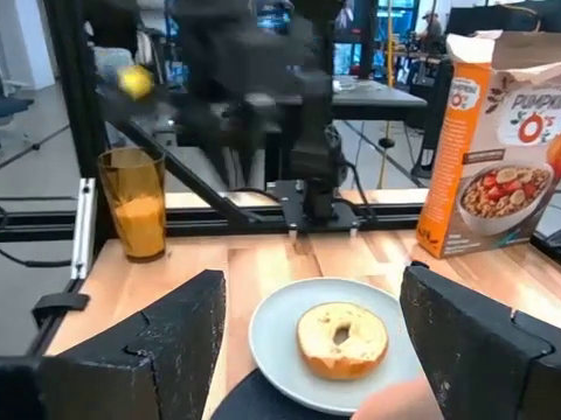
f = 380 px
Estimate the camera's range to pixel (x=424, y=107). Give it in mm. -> Close to 1089mm.
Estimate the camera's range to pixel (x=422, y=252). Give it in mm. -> Close to 616mm.
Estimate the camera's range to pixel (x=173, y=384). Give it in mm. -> Close to 67mm.
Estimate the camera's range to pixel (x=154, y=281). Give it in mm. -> Close to 527mm.
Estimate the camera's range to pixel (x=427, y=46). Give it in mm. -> Close to 4646mm.
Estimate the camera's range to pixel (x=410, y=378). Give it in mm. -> Close to 365mm.
